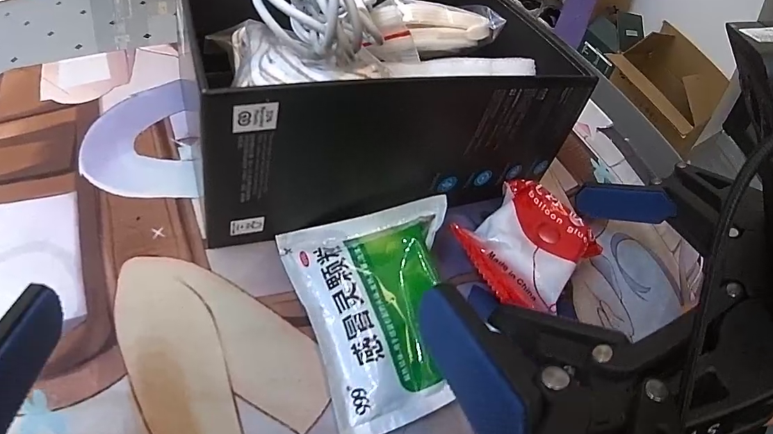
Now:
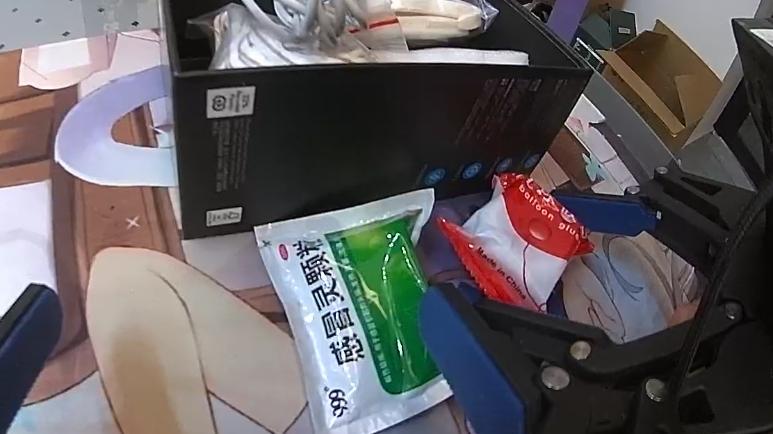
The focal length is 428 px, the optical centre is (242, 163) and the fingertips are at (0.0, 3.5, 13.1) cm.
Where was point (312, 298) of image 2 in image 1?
[333, 302]
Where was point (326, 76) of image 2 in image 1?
[344, 91]
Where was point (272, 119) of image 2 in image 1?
[292, 132]
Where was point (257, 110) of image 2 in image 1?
[280, 125]
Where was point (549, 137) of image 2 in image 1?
[556, 144]
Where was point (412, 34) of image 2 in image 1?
[423, 45]
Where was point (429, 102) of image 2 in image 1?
[440, 113]
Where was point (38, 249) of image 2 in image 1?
[65, 259]
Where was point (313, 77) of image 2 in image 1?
[332, 92]
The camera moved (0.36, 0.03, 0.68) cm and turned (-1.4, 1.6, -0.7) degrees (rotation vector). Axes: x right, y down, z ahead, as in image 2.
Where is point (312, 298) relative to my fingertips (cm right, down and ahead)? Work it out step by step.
Match in image 1: (333, 302)
Lens distortion: small
Corrected for the turn = (333, 302) rotated by (1.4, -1.6, 0.7) degrees = (318, 291)
Parallax in y = 291 - 298 = -7 px, too small to triangulate
Depth ~ 13.9 cm
Right of the camera ~ 2.4 cm
Down from the camera ~ 4.6 cm
From the fingertips = (right, down, depth) - fingertips = (2.4, 4.6, 13.9) - (0.0, 3.5, 13.1) = (2.4, 1.1, 0.8) cm
Between the fingers? maybe
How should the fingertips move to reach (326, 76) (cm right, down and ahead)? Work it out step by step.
Match in image 1: (344, 91)
Lens distortion: small
Corrected for the turn = (344, 91) rotated by (1.4, -1.6, 0.7) degrees = (333, 82)
Parallax in x = 333 - 326 = 7 px, too small to triangulate
Depth ~ 11.4 cm
Right of the camera = (x - centre x) * depth / focal length = (326 - 242) * 11.4 / 428 = 2.2 cm
Down from the camera = (y - centre y) * depth / focal length = (76 - 163) * 11.4 / 428 = -2.3 cm
From the fingertips = (right, down, depth) - fingertips = (2.2, -2.3, 11.4) - (0.0, 3.5, 13.1) = (2.2, -5.8, -1.7) cm
Between the fingers? no
